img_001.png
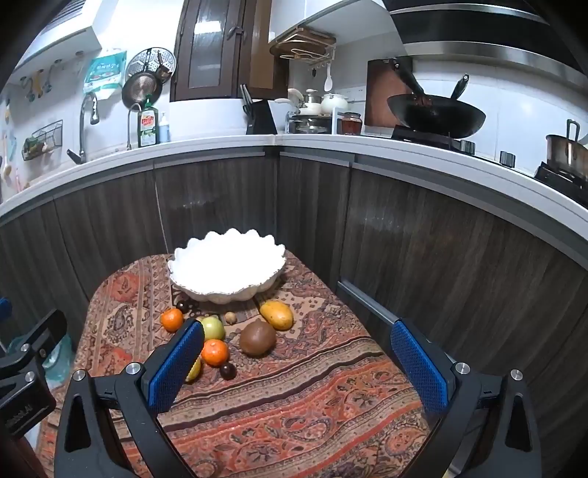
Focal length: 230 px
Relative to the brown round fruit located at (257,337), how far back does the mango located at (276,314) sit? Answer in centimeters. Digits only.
6.2
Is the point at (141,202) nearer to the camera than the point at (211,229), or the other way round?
point at (141,202)
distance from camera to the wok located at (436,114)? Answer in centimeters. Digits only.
41.6
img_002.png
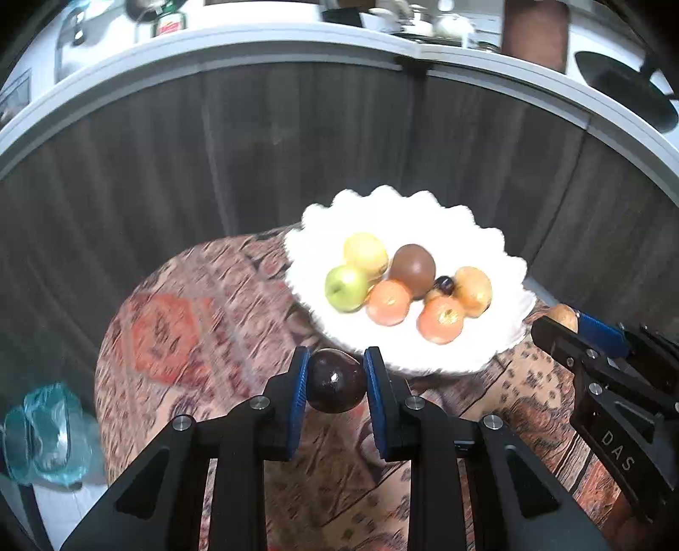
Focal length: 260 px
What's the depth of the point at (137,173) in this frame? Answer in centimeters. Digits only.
28.8
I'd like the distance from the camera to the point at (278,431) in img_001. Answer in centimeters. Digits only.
23.5
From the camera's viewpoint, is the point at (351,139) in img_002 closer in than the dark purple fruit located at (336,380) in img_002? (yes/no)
no
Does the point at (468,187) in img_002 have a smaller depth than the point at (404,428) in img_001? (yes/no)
no
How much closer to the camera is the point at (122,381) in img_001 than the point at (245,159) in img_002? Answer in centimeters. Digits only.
33.6
